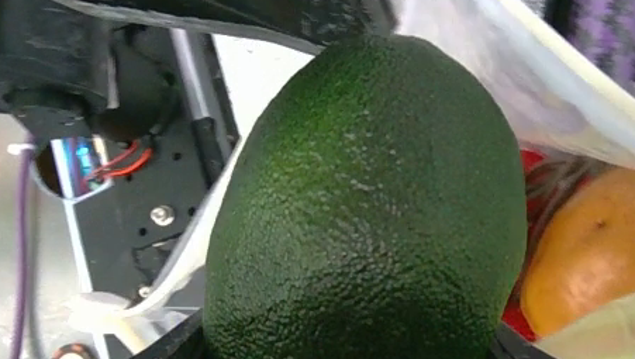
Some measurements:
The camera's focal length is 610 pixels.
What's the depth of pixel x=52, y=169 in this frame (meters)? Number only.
0.466
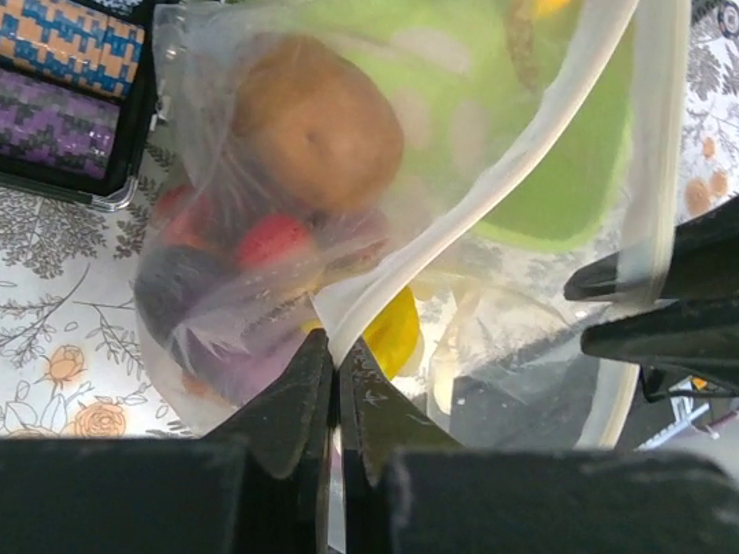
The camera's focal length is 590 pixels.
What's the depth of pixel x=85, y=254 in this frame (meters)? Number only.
0.317
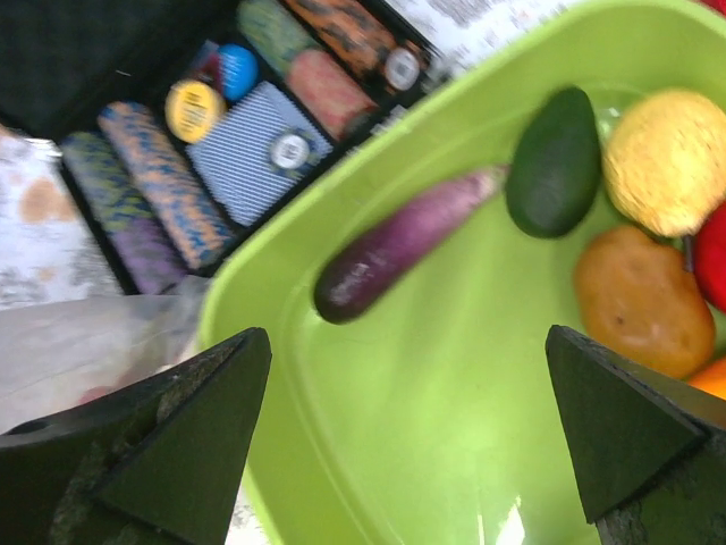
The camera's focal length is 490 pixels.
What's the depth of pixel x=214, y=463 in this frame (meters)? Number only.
0.113
